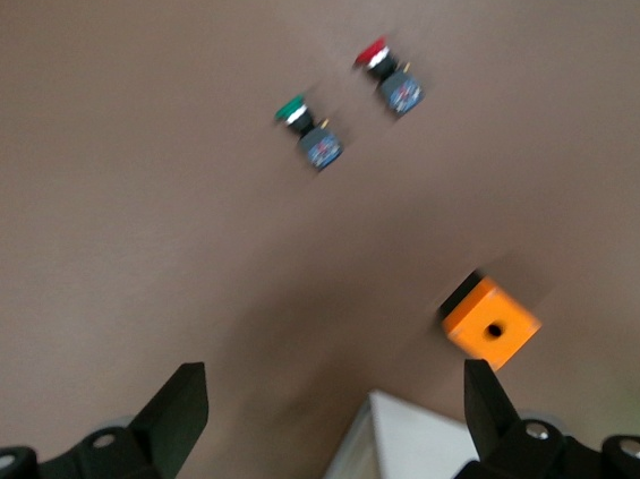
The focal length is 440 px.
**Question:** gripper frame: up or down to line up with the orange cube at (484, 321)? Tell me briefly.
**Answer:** It's down.

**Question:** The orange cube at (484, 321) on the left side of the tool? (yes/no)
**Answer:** no

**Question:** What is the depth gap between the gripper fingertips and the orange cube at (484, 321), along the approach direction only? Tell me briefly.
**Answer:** Approx. 31.8 cm.

